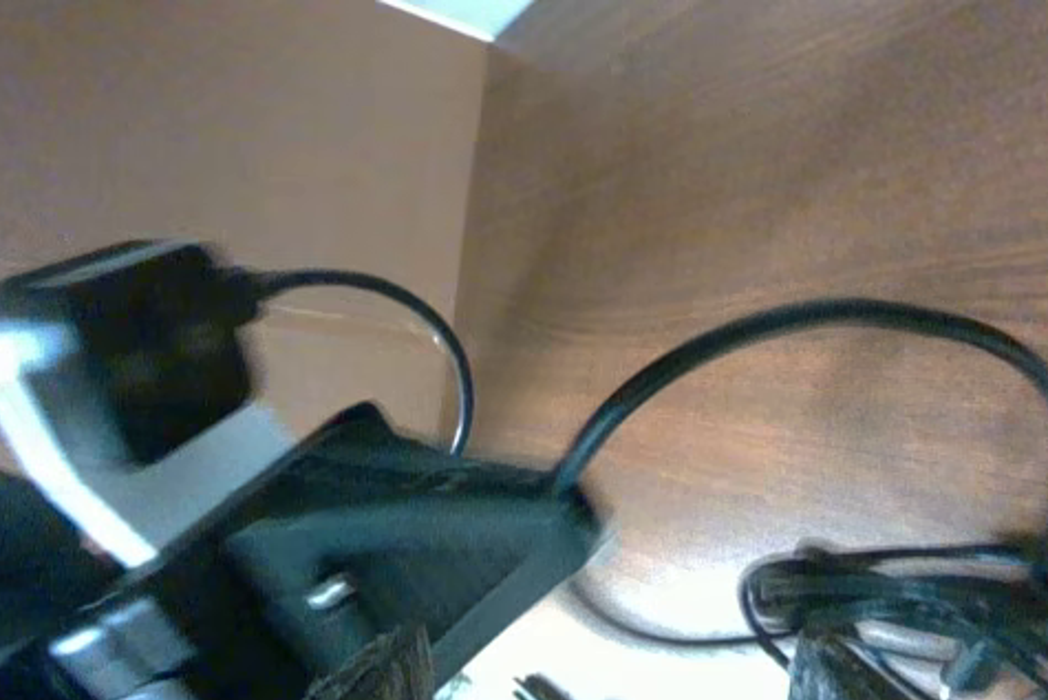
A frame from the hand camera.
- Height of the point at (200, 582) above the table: 313 mm
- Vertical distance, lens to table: 323 mm
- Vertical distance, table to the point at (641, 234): 0 mm
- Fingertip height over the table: 270 mm
